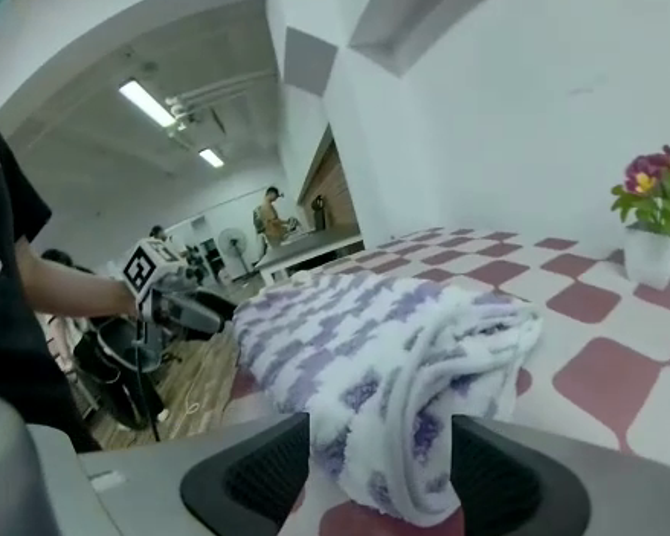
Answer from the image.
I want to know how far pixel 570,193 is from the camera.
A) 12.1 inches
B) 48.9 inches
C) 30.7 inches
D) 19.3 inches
A)
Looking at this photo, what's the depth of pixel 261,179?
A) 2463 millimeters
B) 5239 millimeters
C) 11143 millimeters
B)
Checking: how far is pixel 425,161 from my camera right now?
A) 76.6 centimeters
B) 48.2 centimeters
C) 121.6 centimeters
A)
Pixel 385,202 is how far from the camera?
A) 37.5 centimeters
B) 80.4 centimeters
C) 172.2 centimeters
B)
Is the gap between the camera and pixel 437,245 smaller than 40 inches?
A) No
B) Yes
B)
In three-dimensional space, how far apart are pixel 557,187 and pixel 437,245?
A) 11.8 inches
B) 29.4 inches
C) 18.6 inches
A)
